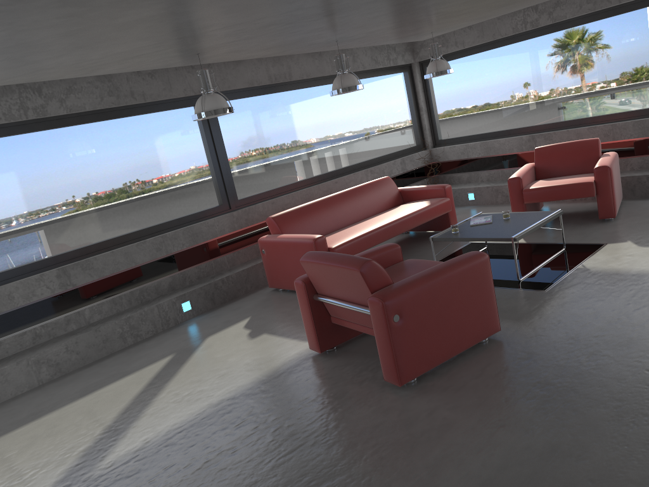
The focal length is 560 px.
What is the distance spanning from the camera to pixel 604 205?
21.4ft

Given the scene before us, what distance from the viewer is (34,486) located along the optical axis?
3561 mm

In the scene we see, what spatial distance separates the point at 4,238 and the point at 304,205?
3281mm

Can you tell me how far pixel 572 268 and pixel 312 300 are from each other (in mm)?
2596

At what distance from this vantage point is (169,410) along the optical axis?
13.8 feet

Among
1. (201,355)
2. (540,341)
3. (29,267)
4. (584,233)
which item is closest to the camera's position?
(540,341)

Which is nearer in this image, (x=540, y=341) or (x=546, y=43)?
(x=540, y=341)

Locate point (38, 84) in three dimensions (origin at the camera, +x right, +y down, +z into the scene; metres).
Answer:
(-2.85, -1.59, 5.59)

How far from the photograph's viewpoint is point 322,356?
4581 mm

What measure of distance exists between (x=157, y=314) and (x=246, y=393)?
2315mm

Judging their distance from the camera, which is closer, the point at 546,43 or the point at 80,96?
the point at 80,96

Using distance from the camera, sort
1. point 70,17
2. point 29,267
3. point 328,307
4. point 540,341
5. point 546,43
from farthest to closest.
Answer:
1. point 546,43
2. point 29,267
3. point 328,307
4. point 540,341
5. point 70,17

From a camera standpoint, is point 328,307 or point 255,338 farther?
point 255,338

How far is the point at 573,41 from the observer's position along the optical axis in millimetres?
7880

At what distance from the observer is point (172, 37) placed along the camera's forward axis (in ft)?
13.4

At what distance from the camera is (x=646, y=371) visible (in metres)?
3.34

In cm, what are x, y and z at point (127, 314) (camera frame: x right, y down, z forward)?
(-211, 76, 601)

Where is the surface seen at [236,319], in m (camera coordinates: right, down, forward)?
(-0.94, 0.81, 6.00)

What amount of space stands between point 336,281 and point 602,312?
2038 mm

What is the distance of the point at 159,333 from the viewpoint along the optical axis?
6.12 m

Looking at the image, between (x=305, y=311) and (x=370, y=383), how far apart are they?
0.87 metres

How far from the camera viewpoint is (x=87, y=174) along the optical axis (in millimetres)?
6074

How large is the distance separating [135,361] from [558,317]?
382 centimetres
